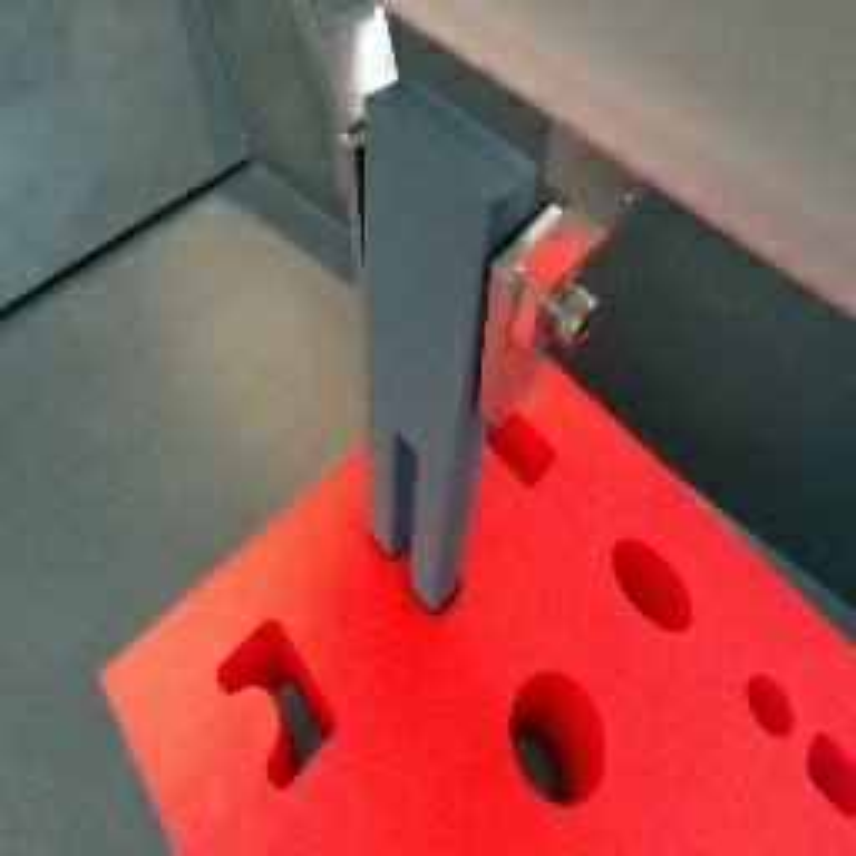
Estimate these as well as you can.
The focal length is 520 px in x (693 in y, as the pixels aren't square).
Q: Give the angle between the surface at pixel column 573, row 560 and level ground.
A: About 1°.
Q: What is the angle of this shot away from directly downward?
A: About 40°.
